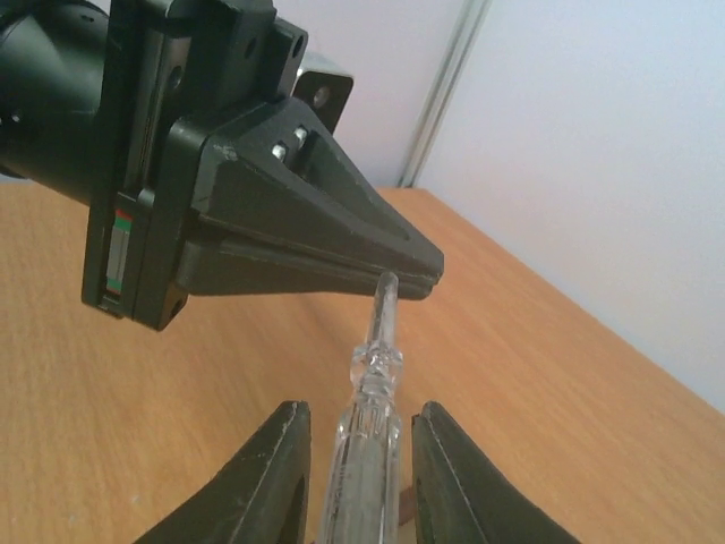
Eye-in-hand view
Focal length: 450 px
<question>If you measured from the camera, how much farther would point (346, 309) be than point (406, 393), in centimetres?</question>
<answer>~7 centimetres</answer>
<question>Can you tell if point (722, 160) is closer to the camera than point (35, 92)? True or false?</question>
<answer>false</answer>
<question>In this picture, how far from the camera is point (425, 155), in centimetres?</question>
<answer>~81 centimetres</answer>
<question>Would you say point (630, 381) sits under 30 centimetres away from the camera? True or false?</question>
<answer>false</answer>
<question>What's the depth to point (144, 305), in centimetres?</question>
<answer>~13 centimetres</answer>
